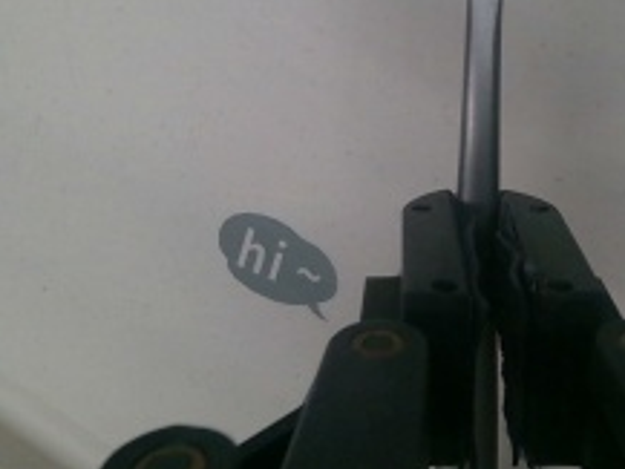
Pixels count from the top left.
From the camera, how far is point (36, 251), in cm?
approximately 18.4 cm
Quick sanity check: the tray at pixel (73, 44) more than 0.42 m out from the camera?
nope
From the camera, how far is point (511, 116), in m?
approximately 0.131 m
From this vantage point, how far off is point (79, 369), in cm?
approximately 18.3 cm
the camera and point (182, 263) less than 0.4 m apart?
yep
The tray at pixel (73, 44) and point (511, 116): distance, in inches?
approximately 4.5 in
